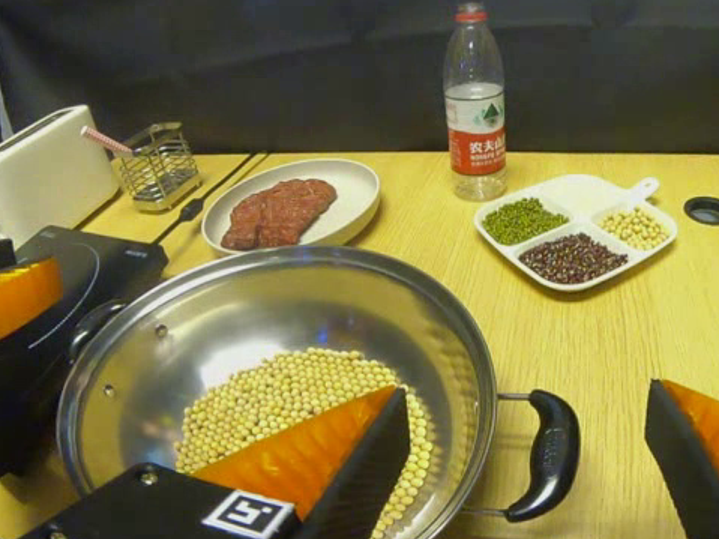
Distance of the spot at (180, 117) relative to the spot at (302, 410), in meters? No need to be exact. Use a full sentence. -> Between the spot at (302, 410) and the spot at (180, 117), the distance is 0.63 meters.
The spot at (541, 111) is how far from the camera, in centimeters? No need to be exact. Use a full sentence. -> In this image, the depth of the spot at (541, 111) is roughly 52 centimeters.
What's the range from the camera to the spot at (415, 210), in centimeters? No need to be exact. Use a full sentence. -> The z-distance from the camera to the spot at (415, 210) is 51 centimeters.
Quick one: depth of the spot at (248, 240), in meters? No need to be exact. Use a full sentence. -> The distance from the camera to the spot at (248, 240) is 0.50 meters.
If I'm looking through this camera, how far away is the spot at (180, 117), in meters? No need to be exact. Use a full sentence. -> The estimated depth of the spot at (180, 117) from the camera is 0.74 meters.
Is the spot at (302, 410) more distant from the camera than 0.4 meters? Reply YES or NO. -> NO.
